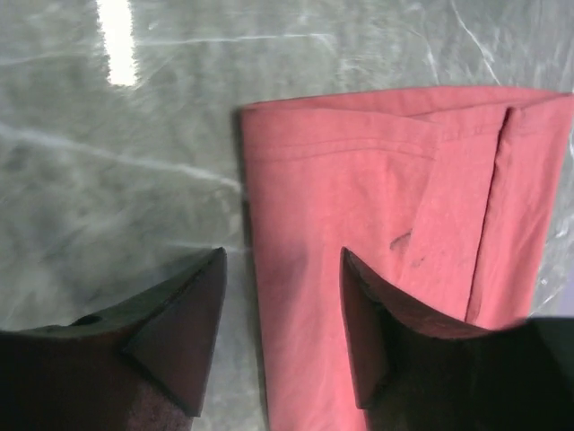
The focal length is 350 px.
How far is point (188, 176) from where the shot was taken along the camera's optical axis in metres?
0.138

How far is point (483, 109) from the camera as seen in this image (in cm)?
23.1

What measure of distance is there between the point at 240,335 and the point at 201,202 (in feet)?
0.242

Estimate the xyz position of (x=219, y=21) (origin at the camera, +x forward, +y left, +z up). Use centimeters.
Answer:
(12.7, 2.7, 7.0)

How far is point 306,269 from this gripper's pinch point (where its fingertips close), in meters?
0.034

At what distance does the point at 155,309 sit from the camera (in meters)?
0.083

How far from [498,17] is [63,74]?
0.791 feet

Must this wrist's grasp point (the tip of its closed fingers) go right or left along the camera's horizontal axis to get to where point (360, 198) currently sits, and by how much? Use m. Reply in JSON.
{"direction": "right", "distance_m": 0.040}

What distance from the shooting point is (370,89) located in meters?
0.177

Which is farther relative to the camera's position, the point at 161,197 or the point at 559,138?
the point at 559,138

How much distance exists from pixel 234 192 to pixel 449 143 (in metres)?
0.148

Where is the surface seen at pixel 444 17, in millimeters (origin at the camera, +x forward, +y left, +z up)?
(191, -82, 107)

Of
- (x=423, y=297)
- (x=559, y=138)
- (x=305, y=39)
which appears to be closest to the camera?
(x=305, y=39)

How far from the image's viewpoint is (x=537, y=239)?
12.55 inches

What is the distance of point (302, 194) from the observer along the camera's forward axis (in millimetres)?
162

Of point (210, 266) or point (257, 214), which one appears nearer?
point (210, 266)

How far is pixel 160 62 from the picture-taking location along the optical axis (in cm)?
12.0

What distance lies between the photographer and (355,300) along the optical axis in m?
0.105

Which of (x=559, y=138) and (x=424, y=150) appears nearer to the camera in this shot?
(x=424, y=150)

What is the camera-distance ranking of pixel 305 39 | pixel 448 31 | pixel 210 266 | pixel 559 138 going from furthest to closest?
1. pixel 559 138
2. pixel 448 31
3. pixel 305 39
4. pixel 210 266

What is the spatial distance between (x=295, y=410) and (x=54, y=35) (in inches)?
8.34

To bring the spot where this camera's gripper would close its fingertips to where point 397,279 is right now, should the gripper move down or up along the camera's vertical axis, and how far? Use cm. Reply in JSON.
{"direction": "down", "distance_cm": 2.5}

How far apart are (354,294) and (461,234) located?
0.637 feet

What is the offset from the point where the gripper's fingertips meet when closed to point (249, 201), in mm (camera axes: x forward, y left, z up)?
(2, 14, 24)

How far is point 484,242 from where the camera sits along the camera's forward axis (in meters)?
0.288

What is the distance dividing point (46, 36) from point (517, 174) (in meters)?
0.313

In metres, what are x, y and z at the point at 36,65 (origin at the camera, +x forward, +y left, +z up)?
(0.102, 0.076, 0.043)
